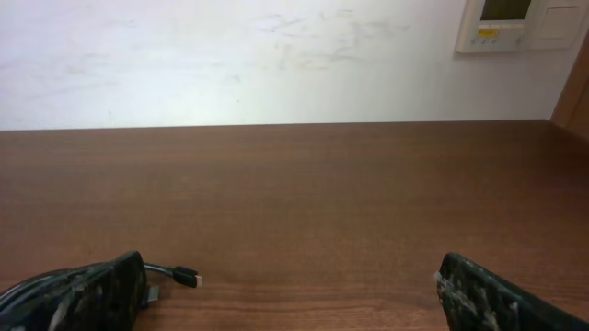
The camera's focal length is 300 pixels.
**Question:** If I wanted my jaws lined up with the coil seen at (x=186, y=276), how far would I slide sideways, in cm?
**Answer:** 10.3 cm left or so.

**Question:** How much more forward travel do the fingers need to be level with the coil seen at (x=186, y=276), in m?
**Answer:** That'd be 0.144 m.

